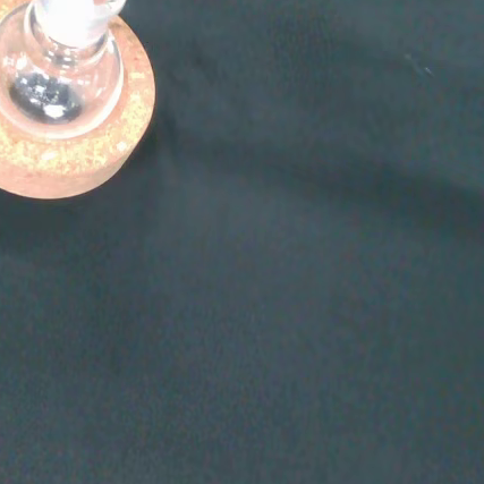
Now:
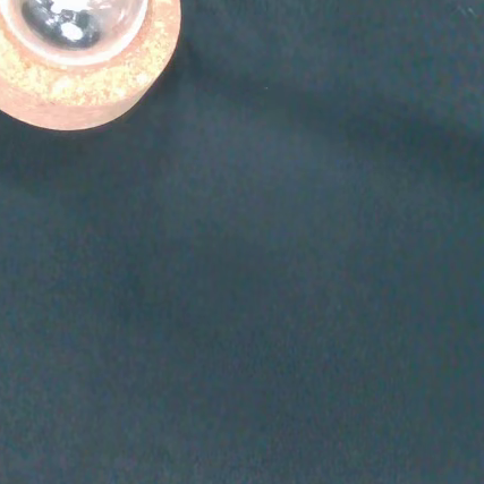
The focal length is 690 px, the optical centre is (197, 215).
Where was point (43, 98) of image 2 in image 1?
[30, 169]
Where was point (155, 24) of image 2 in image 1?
[132, 97]
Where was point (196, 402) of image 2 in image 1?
[190, 455]
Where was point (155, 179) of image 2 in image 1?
[140, 240]
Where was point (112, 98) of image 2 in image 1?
[95, 165]
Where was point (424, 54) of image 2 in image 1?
[387, 112]
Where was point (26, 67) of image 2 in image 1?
[14, 142]
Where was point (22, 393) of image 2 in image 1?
[18, 454]
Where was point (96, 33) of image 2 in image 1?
[77, 108]
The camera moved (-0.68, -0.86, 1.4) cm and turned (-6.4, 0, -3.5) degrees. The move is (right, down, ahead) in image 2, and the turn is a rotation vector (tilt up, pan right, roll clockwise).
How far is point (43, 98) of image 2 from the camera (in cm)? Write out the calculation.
Same point in image 1: (30, 169)
Lens distortion: small
Corrected for the turn = (30, 169) rotated by (6.4, 0, 3.5) degrees = (33, 80)
Shift in y = 80 - 98 = -18 px
Pixels from centre = 80 - 215 = -135 px
Depth = (focal length * move down - pixels from centre * move ahead) / shift = (690 * (-0.86) - (-135) * 1.4) / (-18) = (-593.4 - (-189)) / (-18) = -404.4 / (-18) = 22.5 cm
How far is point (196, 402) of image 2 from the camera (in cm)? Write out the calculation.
Same point in image 1: (190, 455)
Lens distortion: small
Corrected for the turn = (190, 455) rotated by (6.4, 0, 3.5) degrees = (178, 371)
Shift in y = 371 - 402 = -31 px
Pixels from centre = 371 - 215 = 156 px
Depth = (focal length * move down - pixels from centre * move ahead) / shift = (690 * (-0.86) - 156 * 1.4) / (-31) = (-593.4 - 218.4) / (-31) = -811.8 / (-31) = 26.2 cm
